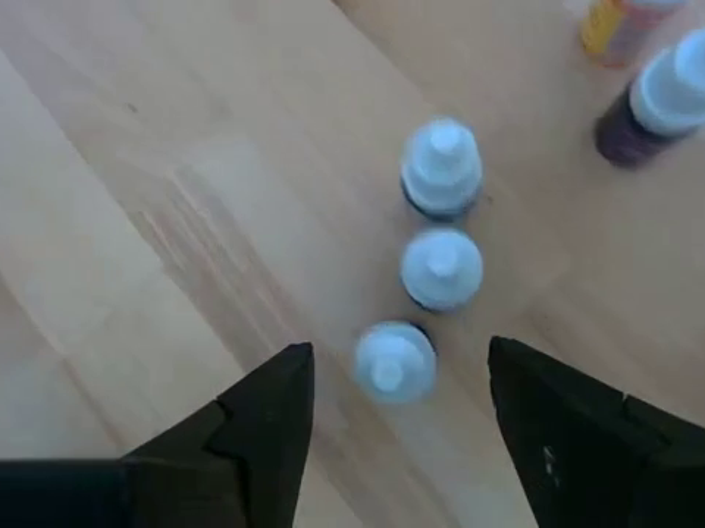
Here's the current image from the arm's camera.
- How should I move — left/right, up/down — so the gripper aims at the white cap at (441, 263)? Round it.
- Right by 0 in / up by 1 in.
- In the wrist image, what vertical offset does the bottle at (679, 96) have from the end effector's pointing axis? Round it.
- Up by 2 in.
- If I wanted my jaws lined up with the bottle at (679, 96), how far would I slide sideways? Round it.
- Right by 2 in.
